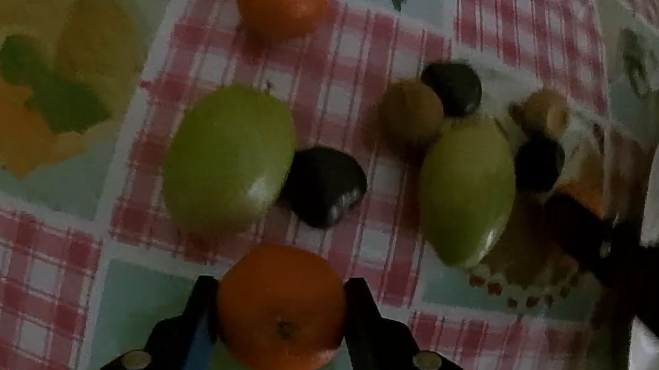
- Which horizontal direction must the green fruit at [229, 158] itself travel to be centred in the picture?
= right
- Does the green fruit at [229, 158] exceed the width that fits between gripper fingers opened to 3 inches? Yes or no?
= No
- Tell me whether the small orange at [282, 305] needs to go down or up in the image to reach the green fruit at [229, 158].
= up
